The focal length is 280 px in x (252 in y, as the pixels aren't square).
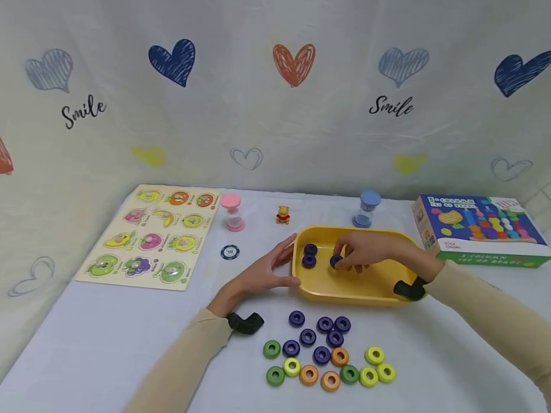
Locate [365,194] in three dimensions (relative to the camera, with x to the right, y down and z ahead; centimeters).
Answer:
(19.3, -2.8, 58.4)

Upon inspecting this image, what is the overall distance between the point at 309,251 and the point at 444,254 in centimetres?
26.9

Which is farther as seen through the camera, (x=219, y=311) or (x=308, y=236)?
(x=308, y=236)

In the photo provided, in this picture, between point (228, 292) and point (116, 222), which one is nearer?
point (228, 292)

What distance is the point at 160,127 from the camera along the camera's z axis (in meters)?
0.617

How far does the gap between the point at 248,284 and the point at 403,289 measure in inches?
10.19

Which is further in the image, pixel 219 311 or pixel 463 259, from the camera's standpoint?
pixel 463 259

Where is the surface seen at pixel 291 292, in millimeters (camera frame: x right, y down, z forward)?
(32, 182, 529)

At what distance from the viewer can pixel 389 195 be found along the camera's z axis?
710mm

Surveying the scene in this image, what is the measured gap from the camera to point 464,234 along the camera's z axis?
550 millimetres

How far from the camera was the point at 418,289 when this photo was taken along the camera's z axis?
41.0 centimetres

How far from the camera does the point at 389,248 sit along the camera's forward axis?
1.382ft

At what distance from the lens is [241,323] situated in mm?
466

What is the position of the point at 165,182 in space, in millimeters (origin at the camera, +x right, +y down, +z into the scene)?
(-286, -71, 745)

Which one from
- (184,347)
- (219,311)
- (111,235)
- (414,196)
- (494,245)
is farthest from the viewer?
(414,196)

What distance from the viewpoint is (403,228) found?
2.049ft

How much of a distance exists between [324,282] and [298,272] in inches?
2.22

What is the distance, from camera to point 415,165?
642mm

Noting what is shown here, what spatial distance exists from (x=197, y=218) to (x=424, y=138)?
0.549 metres

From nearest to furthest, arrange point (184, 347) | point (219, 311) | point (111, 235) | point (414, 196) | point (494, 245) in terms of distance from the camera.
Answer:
point (184, 347) < point (219, 311) < point (494, 245) < point (111, 235) < point (414, 196)

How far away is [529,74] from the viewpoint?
0.461m

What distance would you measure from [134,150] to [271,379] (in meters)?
0.595

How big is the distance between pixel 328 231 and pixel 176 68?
45.0cm
